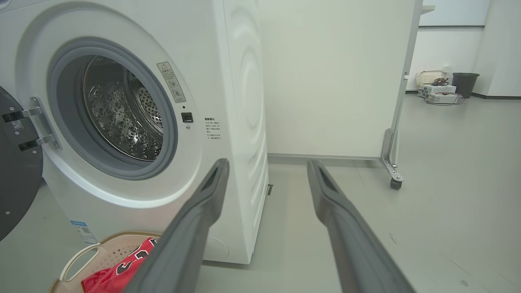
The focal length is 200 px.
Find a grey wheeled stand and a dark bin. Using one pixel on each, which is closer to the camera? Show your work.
Grey wheeled stand: pixel (389, 166), depth ~ 96.6 cm
Dark bin: pixel (464, 79), depth ~ 275.0 cm
Depths: 96.6 < 275.0
Answer: grey wheeled stand
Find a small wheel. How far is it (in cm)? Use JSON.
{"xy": [395, 183], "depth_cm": 88.1}
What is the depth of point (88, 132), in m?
0.526
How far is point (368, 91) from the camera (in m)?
0.884
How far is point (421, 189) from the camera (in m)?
0.878
